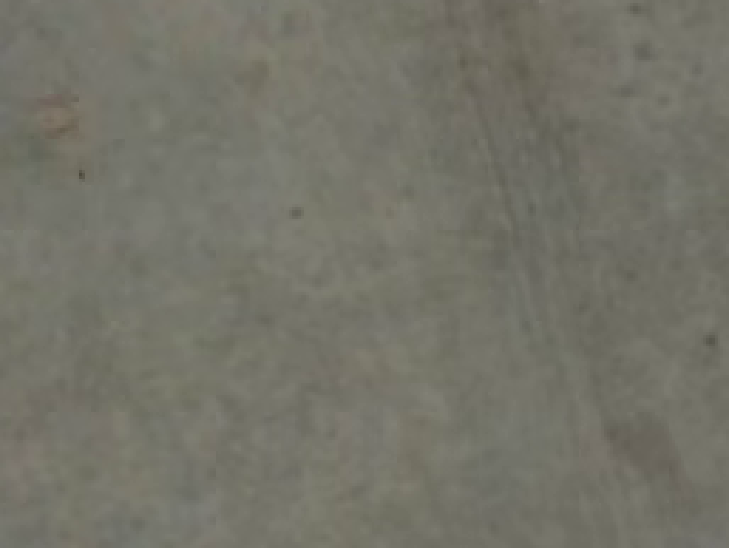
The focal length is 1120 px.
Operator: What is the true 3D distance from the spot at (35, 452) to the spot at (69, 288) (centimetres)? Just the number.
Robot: 10
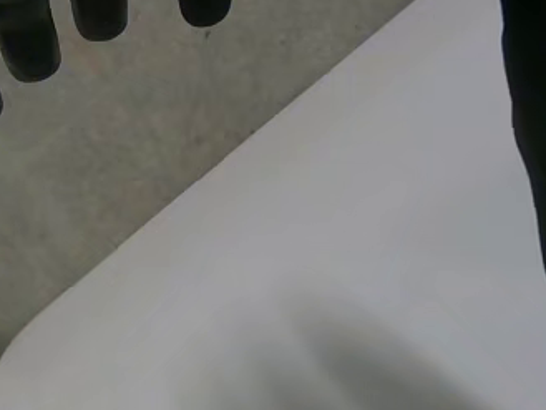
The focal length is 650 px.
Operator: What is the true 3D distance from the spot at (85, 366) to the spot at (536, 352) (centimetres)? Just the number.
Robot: 33
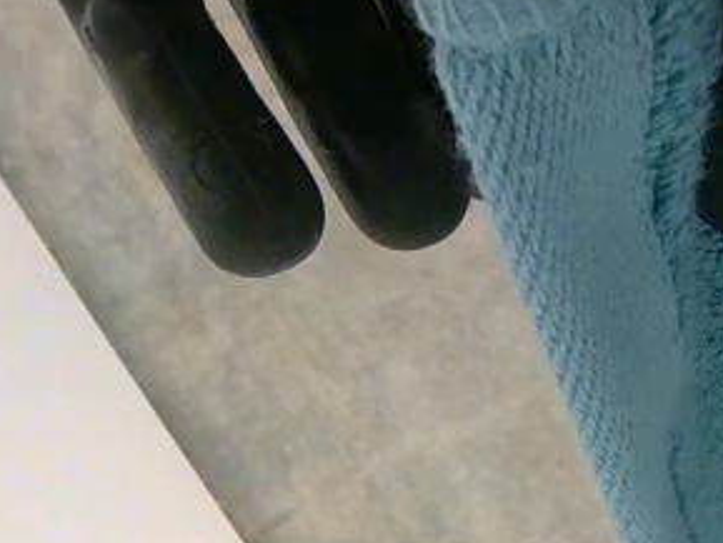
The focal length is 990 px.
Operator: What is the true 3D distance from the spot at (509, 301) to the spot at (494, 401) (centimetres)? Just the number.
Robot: 7
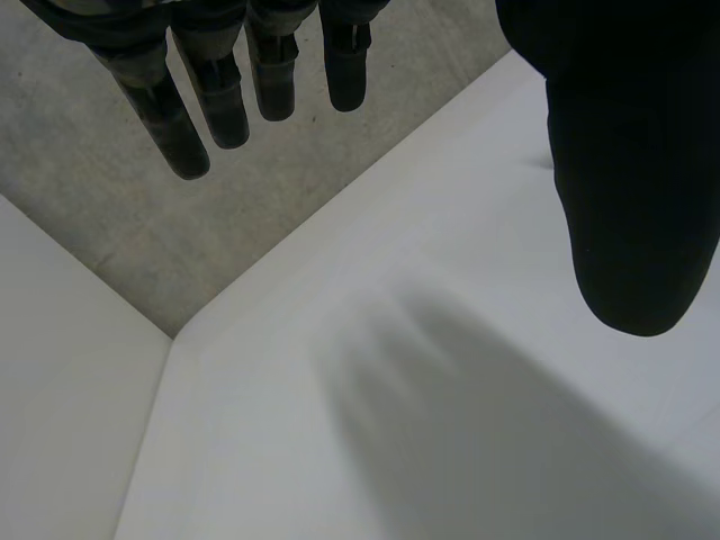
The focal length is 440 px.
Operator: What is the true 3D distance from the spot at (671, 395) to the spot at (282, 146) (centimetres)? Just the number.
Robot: 53
